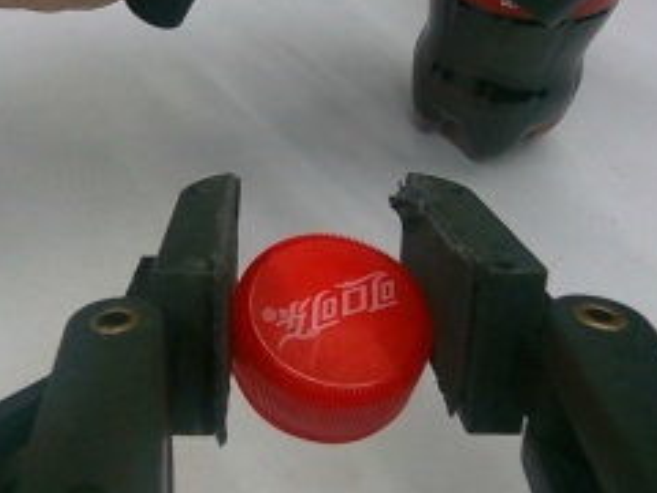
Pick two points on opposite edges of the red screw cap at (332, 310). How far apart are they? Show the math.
True size ≈ 2.9 cm
Edge pixels: (332, 236), (332, 442)
Size in the image = 442 − 236 = 206 px
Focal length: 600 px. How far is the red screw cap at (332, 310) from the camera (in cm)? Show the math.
Depth = focal length × true size / size in the image = 600 × 2.9 / 206 = 8.4 cm
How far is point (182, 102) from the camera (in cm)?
27.5
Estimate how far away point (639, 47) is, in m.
0.28
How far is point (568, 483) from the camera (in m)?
0.06
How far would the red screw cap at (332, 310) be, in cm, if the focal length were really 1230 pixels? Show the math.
Depth = focal length × true size / size in the image = 1230 × 2.9 / 206 = 17.3 cm
